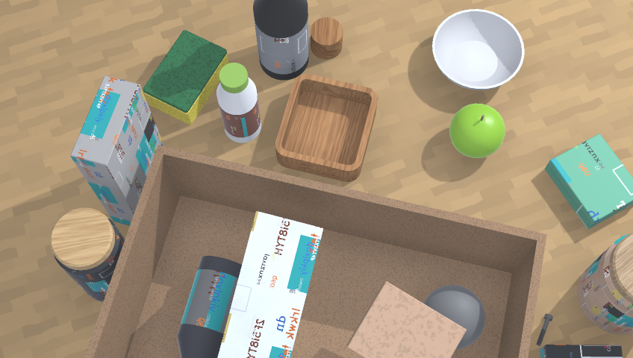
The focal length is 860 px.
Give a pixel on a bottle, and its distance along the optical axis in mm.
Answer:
[238,104], 924 mm

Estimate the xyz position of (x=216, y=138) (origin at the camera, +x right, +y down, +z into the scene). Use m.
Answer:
(-0.118, -0.048, 1.013)

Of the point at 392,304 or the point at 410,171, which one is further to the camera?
the point at 410,171

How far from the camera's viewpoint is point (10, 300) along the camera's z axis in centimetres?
93.9

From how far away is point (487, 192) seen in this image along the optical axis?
987 millimetres

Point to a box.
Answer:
(592, 180)

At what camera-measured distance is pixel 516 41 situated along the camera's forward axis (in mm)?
1030

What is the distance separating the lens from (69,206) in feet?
3.217

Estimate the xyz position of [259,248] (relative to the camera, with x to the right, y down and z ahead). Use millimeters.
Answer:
(-55, 67, 822)

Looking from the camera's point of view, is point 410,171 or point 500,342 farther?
point 410,171

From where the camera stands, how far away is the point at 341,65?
105.0cm

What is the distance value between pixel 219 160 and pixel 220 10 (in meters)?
0.286

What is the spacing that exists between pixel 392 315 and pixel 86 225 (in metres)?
0.306

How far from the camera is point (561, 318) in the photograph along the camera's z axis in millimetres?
931

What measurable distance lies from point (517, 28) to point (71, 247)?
60.1cm

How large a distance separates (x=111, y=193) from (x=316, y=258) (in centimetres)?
23.6

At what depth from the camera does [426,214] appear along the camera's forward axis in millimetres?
849

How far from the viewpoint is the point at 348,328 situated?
92.4 cm

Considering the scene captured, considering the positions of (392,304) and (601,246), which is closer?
(392,304)
